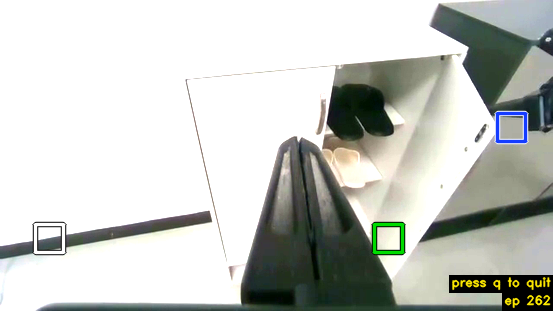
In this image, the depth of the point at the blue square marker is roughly 30 inches.
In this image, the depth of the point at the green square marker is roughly 36 inches.
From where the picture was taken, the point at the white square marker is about 42 inches away.
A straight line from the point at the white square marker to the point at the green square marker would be 48 inches long.
